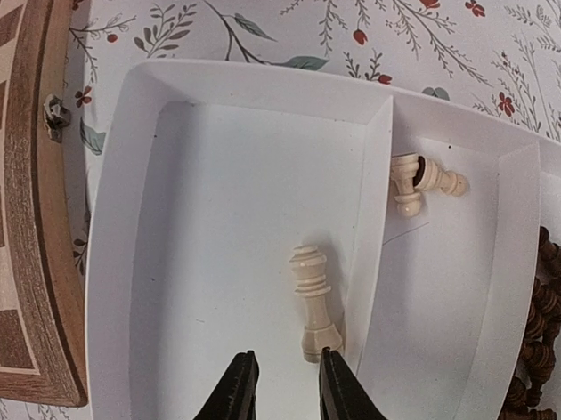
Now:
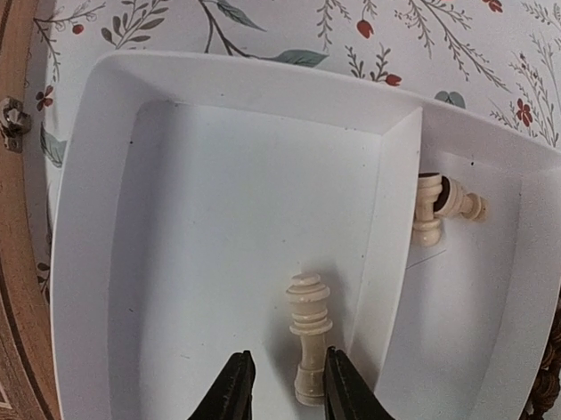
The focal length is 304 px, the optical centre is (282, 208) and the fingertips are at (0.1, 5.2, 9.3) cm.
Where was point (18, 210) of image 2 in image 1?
[58, 192]
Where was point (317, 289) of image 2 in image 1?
[315, 256]
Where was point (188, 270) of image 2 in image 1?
[205, 242]
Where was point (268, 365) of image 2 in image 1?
[275, 328]
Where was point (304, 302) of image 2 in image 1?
[305, 266]
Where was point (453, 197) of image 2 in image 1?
[429, 172]
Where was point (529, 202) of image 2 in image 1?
[507, 179]
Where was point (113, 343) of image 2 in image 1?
[137, 310]
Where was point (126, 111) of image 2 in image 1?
[152, 110]
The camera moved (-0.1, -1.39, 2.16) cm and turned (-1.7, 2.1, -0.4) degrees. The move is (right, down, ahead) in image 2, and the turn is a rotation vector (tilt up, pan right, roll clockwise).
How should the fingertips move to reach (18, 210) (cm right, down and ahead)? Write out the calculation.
Match in image 1: (58, 192)
Lens distortion: too large to triangulate
Depth: about 9.8 cm
Right of the camera: about -11.6 cm
Down from the camera: about 0.1 cm
Offset = (right, down, depth) - fingertips = (-11.6, 0.1, 9.8) - (0.1, 5.2, 9.3) = (-11.7, -5.1, 0.5) cm
Is that point where the fingertips would close? no
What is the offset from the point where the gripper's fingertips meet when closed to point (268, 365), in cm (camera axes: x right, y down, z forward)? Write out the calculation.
Match in image 1: (275, 328)
Lens distortion: too large to triangulate
Depth: about 10.8 cm
Right of the camera: about -0.6 cm
Down from the camera: about 6.1 cm
Offset = (right, down, depth) - fingertips = (-0.6, 6.1, 10.8) - (0.1, 5.2, 9.3) = (-0.7, 0.9, 1.5) cm
Is that point where the fingertips would close? maybe
